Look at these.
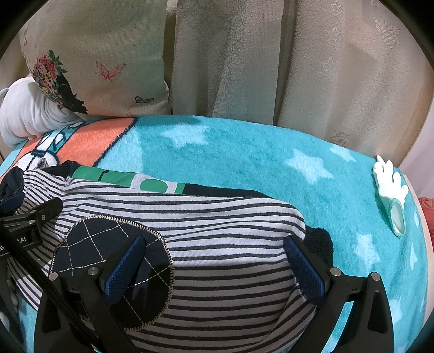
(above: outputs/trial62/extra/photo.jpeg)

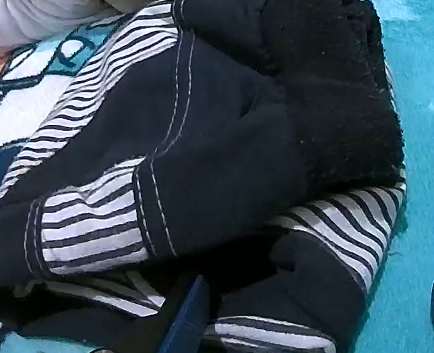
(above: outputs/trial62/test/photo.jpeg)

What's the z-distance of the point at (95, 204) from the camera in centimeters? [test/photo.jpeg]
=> 12.1 cm
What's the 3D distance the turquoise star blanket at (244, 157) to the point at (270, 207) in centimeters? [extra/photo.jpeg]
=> 7.7 cm
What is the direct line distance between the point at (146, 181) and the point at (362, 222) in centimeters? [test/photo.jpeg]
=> 6.7 cm
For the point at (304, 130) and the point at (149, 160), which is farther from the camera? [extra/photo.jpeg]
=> the point at (304, 130)
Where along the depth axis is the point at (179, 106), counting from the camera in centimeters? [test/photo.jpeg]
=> 15.1 cm
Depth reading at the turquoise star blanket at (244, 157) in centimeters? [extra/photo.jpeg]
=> 16.7 cm
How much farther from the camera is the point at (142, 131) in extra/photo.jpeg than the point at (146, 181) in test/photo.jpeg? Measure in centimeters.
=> 7.6 cm
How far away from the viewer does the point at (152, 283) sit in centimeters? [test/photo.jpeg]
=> 13.0 cm
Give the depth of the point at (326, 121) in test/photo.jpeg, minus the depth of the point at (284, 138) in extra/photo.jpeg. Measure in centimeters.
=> -8.3 cm
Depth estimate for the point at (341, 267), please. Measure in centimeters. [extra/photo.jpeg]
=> 9.3 cm
